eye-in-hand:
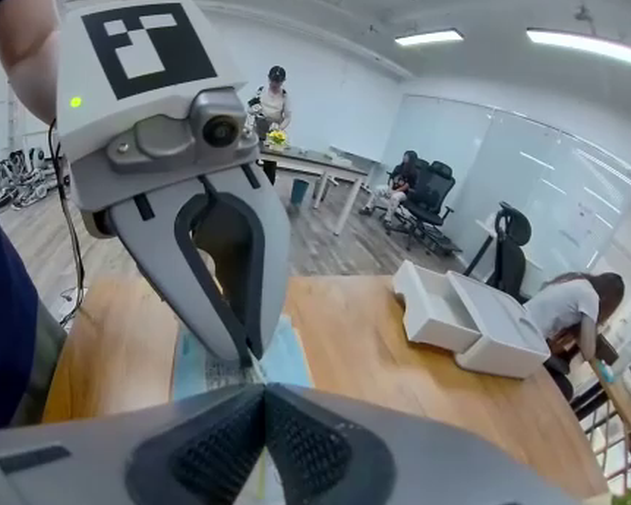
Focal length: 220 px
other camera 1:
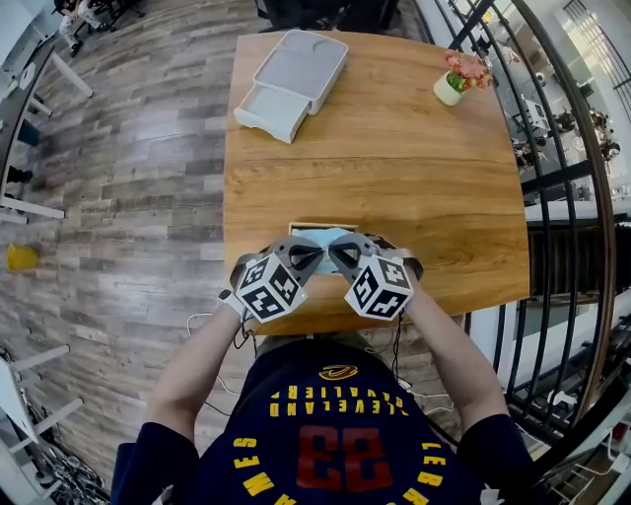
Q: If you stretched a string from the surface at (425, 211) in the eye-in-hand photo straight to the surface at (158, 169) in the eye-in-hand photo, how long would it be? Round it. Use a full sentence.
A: The surface at (425, 211) in the eye-in-hand photo and the surface at (158, 169) in the eye-in-hand photo are 345 cm apart.
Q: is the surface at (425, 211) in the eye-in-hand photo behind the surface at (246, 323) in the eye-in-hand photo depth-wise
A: yes
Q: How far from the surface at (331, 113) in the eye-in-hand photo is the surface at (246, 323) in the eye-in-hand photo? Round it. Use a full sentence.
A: As the crow flies, the surface at (246, 323) in the eye-in-hand photo to the surface at (331, 113) in the eye-in-hand photo is 490 cm.
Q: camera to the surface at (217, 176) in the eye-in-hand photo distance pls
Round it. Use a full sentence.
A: The scene depth at the surface at (217, 176) in the eye-in-hand photo is 12 cm.
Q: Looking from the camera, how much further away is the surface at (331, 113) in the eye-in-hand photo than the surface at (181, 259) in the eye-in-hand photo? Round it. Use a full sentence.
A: Depth-wise, the surface at (331, 113) in the eye-in-hand photo exceeds the surface at (181, 259) in the eye-in-hand photo by 402 cm.
